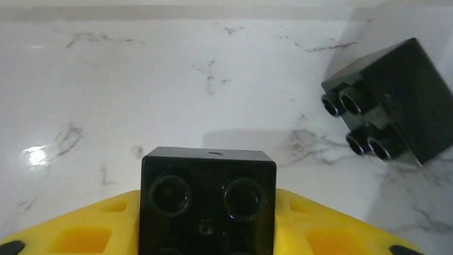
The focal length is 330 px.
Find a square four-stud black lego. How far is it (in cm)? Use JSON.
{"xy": [400, 111], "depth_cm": 9.0}
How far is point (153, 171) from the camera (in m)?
0.076
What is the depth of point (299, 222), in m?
0.073
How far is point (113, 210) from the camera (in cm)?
8.0
